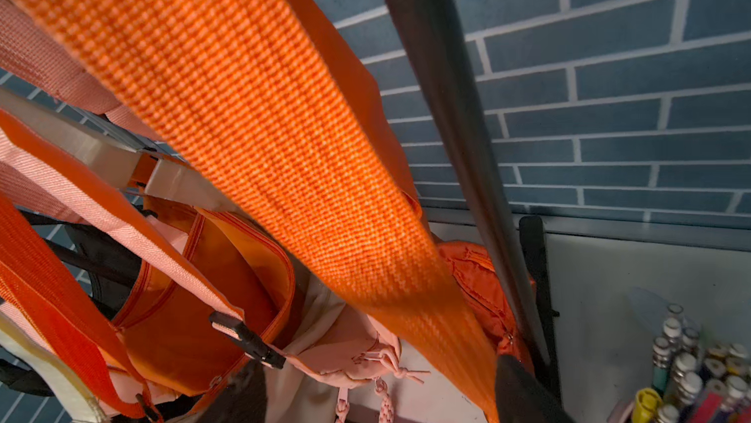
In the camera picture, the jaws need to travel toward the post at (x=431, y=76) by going up.
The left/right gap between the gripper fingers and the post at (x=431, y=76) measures 0.6 inches right.
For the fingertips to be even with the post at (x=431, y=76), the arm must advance 1.1 inches.
